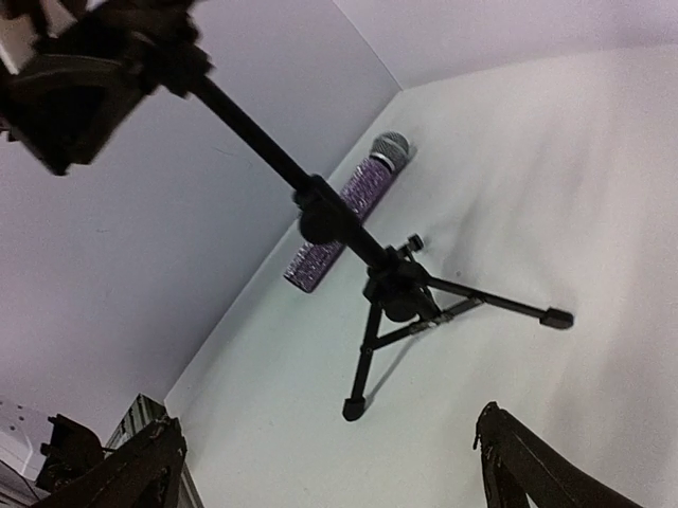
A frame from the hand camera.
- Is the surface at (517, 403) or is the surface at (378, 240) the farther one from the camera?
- The surface at (378, 240).
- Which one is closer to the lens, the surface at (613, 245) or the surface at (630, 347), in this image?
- The surface at (630, 347).
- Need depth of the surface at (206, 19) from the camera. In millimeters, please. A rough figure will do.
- 466mm.
